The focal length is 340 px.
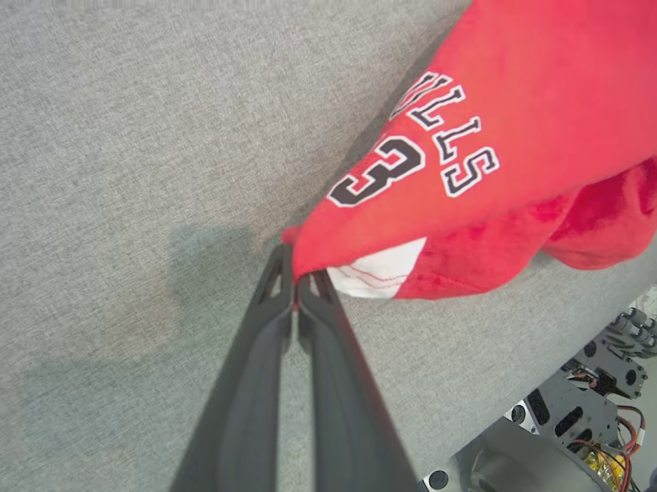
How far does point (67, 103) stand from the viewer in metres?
0.122

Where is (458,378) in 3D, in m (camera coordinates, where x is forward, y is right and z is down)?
(0.203, 0.075, 0.076)

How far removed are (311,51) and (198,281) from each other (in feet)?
0.395

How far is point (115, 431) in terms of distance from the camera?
138 mm

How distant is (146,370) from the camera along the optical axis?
14.0cm

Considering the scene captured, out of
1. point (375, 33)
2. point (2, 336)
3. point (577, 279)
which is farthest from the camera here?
point (577, 279)

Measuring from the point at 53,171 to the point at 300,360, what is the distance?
5.41 inches

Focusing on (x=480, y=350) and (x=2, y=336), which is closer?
(x=2, y=336)

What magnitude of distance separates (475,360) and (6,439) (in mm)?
238

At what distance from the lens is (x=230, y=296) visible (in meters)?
0.150

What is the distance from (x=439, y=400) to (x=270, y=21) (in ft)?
0.713

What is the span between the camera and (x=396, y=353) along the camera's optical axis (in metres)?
0.185

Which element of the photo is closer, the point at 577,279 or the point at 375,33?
the point at 375,33

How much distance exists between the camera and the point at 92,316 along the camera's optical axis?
0.130 metres

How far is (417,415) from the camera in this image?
193mm

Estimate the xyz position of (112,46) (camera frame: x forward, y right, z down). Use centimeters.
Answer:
(12.7, -9.1, -8.6)

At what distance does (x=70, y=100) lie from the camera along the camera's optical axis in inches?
4.83

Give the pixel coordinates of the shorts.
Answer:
(504, 158)
